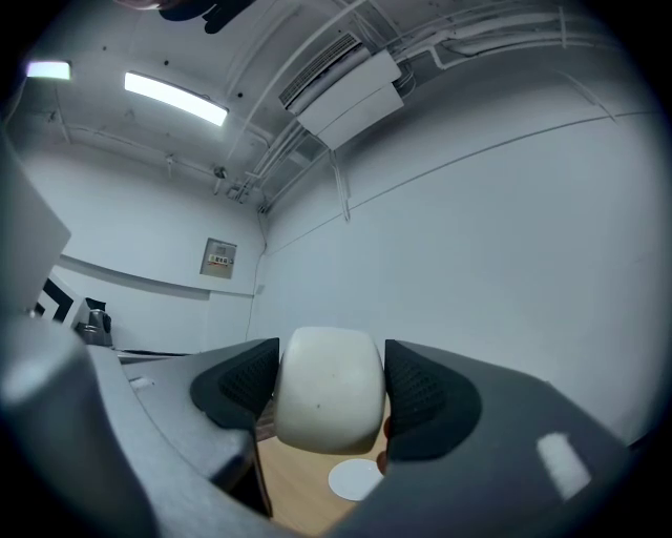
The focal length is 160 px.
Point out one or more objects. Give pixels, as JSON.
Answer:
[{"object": "cup", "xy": [327, 392]}, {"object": "white round saucer", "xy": [356, 478]}]

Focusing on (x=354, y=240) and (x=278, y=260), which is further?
(x=278, y=260)

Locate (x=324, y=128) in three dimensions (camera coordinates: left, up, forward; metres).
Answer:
(0.084, 1.234, 1.174)

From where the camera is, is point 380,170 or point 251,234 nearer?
point 380,170

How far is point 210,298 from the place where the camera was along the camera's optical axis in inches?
68.52

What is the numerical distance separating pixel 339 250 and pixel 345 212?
0.343m

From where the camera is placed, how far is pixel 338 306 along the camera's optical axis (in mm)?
1209

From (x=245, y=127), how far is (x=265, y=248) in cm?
166.1

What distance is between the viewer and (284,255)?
1948mm

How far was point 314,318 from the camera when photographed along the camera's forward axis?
135.4 cm

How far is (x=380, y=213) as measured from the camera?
1.132 metres

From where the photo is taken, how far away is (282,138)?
1422mm

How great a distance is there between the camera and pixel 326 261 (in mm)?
1415

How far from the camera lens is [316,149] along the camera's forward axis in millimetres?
1794

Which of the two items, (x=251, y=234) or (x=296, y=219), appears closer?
(x=296, y=219)

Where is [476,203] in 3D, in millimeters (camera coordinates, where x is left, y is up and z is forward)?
(-807, 354, 693)

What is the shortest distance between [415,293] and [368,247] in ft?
1.546

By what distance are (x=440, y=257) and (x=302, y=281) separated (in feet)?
3.990
